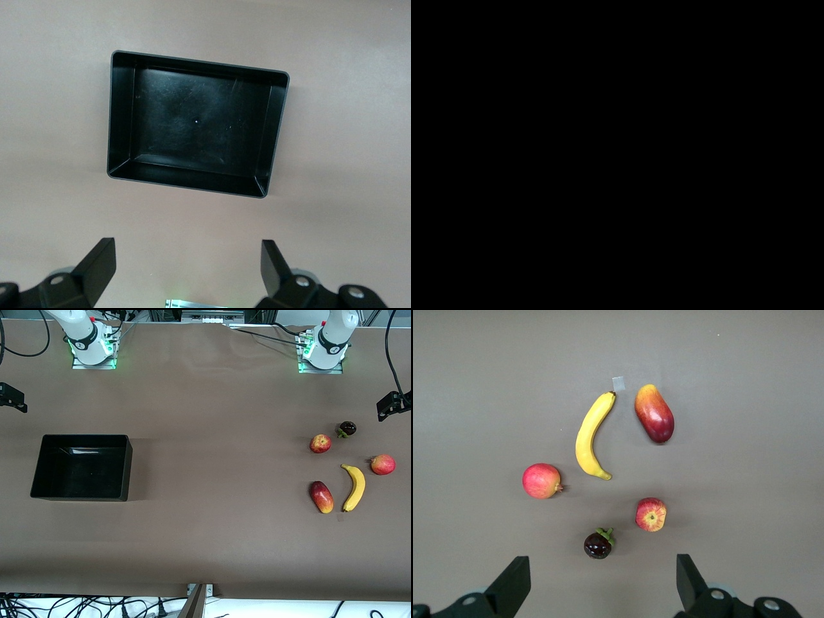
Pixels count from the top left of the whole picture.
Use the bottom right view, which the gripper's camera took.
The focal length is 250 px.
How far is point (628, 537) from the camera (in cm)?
58.2
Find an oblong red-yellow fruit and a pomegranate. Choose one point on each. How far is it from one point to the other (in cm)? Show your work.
Oblong red-yellow fruit: pixel (654, 414), depth ≈ 48.7 cm
Pomegranate: pixel (541, 480), depth ≈ 51.1 cm
Difference in the image plane ≈ 26.4 cm
Depth difference = 51.1 - 48.7 = 2.4 cm
Distance = sqrt(difference in the image plane^2 + depth difference^2) = sqrt(26.4^2 + 2.4^2) = 26.5 cm
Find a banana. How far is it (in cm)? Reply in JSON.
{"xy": [591, 435], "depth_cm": 52.1}
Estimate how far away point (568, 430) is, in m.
0.56
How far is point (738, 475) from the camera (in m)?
0.54
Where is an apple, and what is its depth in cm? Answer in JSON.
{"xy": [651, 514], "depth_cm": 50.8}
